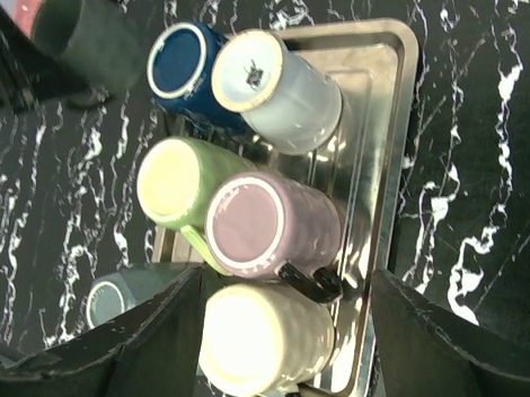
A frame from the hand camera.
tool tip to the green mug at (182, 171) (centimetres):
24.6
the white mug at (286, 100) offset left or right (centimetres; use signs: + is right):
-0.2
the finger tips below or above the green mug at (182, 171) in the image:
below
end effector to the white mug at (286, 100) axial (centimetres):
21.4
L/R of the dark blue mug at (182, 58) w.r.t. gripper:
left
